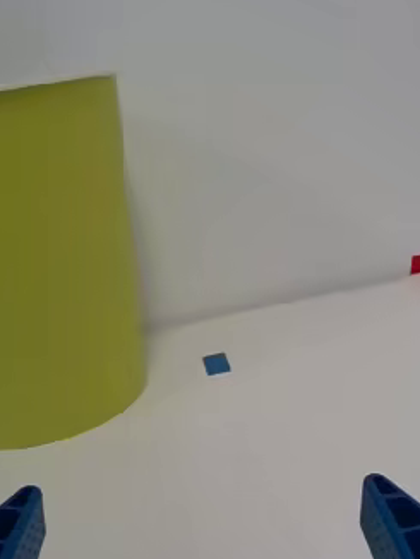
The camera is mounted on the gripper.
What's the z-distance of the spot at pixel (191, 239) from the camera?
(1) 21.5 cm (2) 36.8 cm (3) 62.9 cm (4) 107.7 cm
(3) 62.9 cm
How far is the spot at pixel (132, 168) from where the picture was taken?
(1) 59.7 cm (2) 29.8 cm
(1) 59.7 cm
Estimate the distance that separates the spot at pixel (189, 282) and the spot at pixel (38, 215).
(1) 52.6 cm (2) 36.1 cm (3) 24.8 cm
(3) 24.8 cm
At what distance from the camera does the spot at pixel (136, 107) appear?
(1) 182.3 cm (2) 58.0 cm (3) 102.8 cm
(2) 58.0 cm
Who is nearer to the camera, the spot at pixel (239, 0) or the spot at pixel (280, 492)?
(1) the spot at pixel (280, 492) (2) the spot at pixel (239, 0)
(1) the spot at pixel (280, 492)
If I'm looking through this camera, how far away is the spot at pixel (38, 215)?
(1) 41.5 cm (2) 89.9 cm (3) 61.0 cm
(1) 41.5 cm
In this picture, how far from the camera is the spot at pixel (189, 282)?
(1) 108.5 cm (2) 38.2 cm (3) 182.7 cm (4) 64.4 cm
(4) 64.4 cm
